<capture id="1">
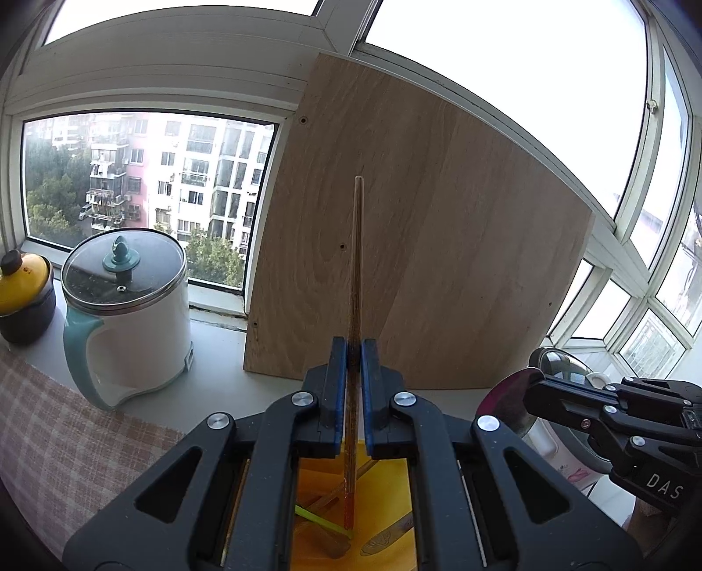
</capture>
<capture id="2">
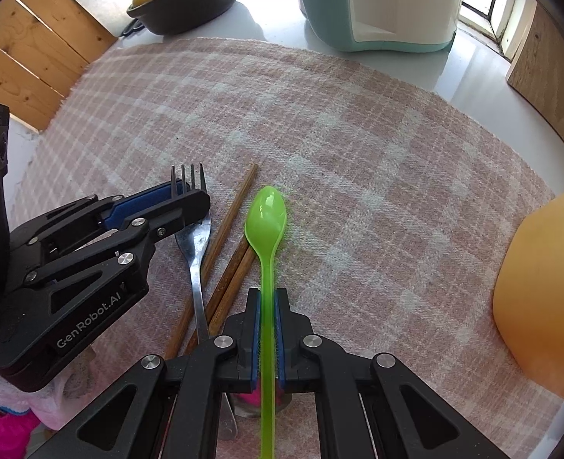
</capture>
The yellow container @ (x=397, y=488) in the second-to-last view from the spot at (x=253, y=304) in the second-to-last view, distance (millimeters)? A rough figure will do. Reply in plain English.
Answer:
Close to 250 millimeters.
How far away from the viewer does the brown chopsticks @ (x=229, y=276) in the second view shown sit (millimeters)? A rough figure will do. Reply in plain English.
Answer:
It's about 131 millimeters away.
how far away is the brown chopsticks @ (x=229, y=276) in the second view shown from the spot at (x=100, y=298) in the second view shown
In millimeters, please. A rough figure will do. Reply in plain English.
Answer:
Looks like 76 millimeters.
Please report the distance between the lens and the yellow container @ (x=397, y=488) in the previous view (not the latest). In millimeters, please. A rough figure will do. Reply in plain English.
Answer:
It's roughly 165 millimeters from the lens.
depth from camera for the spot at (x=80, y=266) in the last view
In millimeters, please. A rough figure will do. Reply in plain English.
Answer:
70 millimeters.
